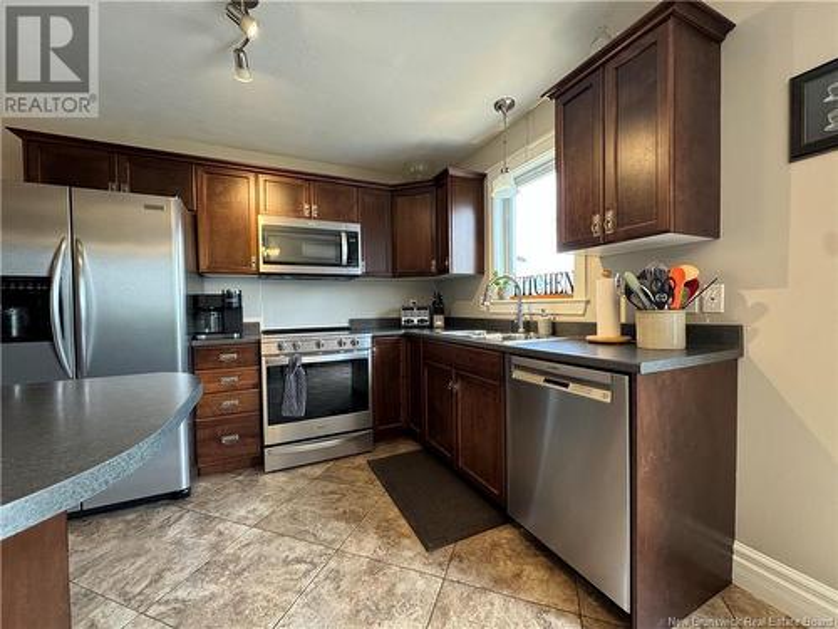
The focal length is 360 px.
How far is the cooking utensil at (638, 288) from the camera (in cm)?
151.5
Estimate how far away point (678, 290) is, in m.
1.47
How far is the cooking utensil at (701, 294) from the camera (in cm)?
150.4
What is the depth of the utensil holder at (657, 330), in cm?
146.3
